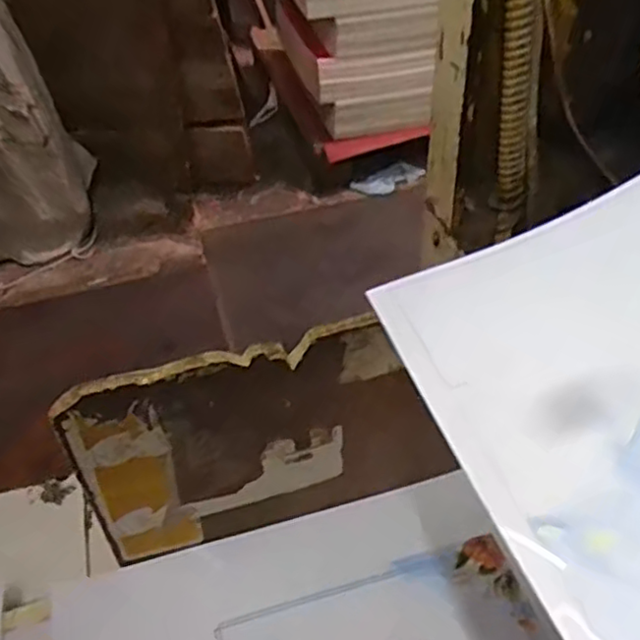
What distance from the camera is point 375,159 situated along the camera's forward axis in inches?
70.64

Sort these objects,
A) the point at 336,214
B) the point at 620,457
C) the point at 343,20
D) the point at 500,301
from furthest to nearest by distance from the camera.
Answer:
the point at 336,214
the point at 343,20
the point at 500,301
the point at 620,457

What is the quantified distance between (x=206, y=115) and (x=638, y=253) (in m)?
1.34

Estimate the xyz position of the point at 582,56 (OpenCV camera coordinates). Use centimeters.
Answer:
(27.2, -27.3, 72.2)

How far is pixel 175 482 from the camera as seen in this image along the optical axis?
798mm

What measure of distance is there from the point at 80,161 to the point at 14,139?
0.32 meters

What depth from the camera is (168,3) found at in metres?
1.48

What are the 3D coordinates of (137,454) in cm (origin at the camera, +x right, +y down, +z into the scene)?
(-21.0, 15.5, 74.3)

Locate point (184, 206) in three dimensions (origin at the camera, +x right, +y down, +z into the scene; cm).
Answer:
(-34.2, -28.1, 166.9)

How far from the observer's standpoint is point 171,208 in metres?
1.66

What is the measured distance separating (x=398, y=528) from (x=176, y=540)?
0.30m

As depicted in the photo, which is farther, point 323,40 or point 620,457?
point 323,40

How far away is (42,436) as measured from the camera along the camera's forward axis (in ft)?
4.69

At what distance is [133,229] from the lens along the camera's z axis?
5.724ft

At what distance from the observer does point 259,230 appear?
165.5 cm

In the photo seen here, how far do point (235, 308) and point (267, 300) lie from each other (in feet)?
0.29

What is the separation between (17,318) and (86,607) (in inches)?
32.55

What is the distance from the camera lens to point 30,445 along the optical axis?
1.41 metres

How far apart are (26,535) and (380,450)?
24.78 inches

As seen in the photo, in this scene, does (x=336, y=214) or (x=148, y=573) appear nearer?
(x=148, y=573)

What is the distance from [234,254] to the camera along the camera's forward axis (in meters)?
1.65

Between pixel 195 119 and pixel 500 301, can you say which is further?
pixel 195 119

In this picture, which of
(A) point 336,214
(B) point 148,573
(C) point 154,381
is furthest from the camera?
(A) point 336,214
